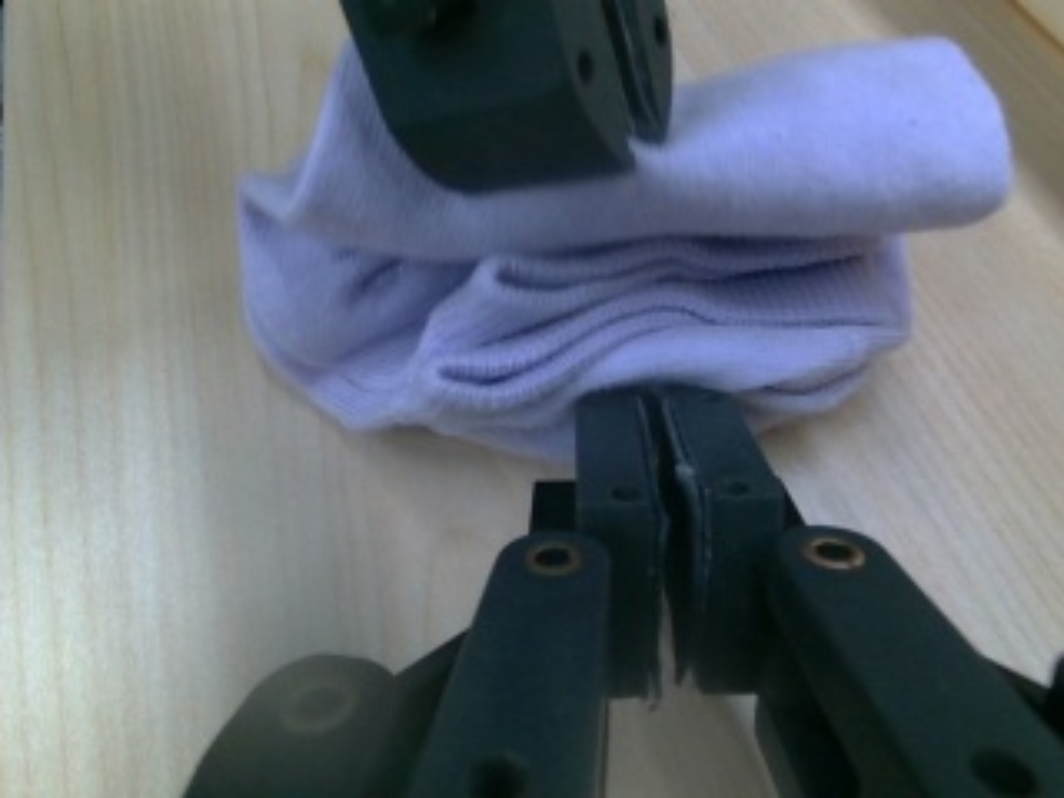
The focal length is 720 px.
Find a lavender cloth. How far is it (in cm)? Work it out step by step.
Location: (453, 307)
Endpoints: (244, 258), (899, 246)
Size in pixels = sqrt((899 - 244)^2 + (258 - 246)^2) = 655 px
Actual size: about 8.8 cm
Distance from the camera = focal length * actual size / size in pixels = 720 * 8.8 / 655 = 9.7 cm
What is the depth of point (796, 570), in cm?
6.5
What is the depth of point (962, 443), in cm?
11.4
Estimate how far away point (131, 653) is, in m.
0.109
